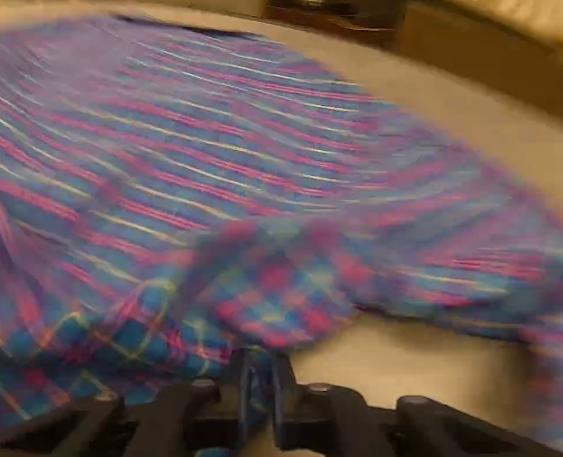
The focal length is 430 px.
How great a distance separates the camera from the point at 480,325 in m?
0.175

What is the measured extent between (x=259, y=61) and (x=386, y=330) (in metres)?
0.272

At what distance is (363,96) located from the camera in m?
0.331

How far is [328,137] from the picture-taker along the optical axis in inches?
10.89

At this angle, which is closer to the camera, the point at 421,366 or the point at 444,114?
the point at 421,366

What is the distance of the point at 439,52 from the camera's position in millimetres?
1270

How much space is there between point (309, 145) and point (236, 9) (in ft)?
4.606

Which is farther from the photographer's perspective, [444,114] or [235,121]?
[444,114]

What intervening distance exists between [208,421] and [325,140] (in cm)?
21.8

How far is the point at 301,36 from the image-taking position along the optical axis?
0.433 meters

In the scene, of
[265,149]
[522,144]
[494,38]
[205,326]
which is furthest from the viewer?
[494,38]

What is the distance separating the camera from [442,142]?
0.295m

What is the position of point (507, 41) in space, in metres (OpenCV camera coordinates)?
(0.715, -0.609, 1.149)

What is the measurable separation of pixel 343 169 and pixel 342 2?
1.483 meters

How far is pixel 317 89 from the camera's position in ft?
1.078

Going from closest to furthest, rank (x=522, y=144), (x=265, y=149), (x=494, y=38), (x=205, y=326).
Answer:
1. (x=205, y=326)
2. (x=265, y=149)
3. (x=522, y=144)
4. (x=494, y=38)

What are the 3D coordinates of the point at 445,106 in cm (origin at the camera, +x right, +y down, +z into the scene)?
(14.4, -10.9, 35.3)

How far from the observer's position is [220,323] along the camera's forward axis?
5.83 inches

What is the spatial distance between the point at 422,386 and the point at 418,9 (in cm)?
136.5

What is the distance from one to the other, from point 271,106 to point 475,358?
0.214 metres

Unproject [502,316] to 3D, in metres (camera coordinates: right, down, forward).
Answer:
(0.101, 0.038, 0.177)

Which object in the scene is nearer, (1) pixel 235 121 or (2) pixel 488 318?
(2) pixel 488 318

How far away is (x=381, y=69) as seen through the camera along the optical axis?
39.5 centimetres
